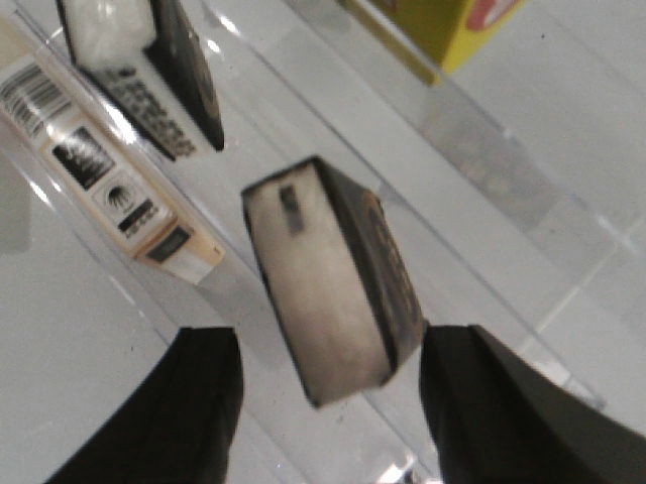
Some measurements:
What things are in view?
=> Two small pale-and-dark boxes, a peach-coloured package with a barcode, part of a yellow and red item, clear dividers and two dark gripper fingers.
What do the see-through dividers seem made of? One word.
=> Plastic
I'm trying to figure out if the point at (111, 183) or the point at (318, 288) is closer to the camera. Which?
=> The point at (318, 288).
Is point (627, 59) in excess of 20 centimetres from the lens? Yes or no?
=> Yes.
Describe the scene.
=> A blurry close-up shows a small box with a pale face and dark sides between two dark gripper fingers. Behind it are clear, see-through dividers or trays on a pale surface. Another similar box and a peach-coloured package with a barcode are at the upper left, and part of a yellow and red item is at the top.
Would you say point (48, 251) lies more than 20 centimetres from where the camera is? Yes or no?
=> Yes.
